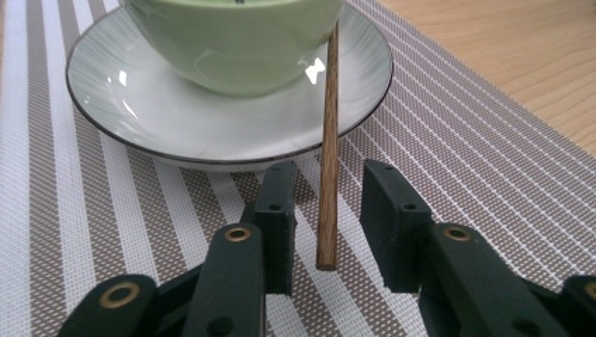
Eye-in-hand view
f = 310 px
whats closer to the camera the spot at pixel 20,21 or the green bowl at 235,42 the green bowl at 235,42
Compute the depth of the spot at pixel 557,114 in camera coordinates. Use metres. 0.212 metres
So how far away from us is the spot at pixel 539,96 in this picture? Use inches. 8.8 inches
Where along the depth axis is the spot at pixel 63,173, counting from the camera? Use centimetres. 15.9 centimetres
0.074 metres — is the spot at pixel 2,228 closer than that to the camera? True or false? false
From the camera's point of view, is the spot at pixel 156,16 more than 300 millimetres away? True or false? false
